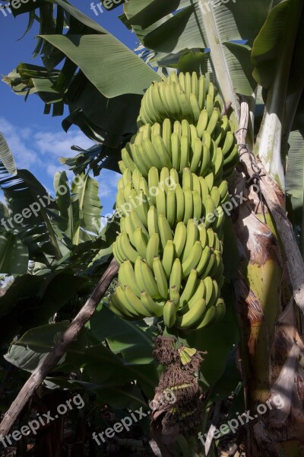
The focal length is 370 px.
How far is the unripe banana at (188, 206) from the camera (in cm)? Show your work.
Edge pixels: (187, 189), (186, 222)
True size ≈ 10.6 cm
Apparent size = √((187 − 186)² + (222 − 189)²) = 33 px
Depth = focal length × true size ÷ apparent size = 370 × 10.6 ÷ 33 = 118.8 cm
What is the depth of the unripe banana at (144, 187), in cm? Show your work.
Edge pixels: (143, 176), (147, 200)
True size ≈ 8.1 cm
Apparent size = √((147 − 143)² + (200 − 176)²) = 24 px
Depth = focal length × true size ÷ apparent size = 370 × 8.1 ÷ 24 = 124.9 cm
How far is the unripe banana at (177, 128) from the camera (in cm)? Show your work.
Edge pixels: (178, 121), (178, 136)
True size ≈ 5.9 cm
Apparent size = 136 − 121 = 15 px
Depth = focal length × true size ÷ apparent size = 370 × 5.9 ÷ 15 = 145.5 cm
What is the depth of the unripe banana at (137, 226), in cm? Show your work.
Edge pixels: (129, 212), (146, 241)
True size ≈ 11.0 cm
Apparent size = √((146 − 129)² + (241 − 212)²) = 34 px
Depth = focal length × true size ÷ apparent size = 370 × 11.0 ÷ 34 = 119.7 cm
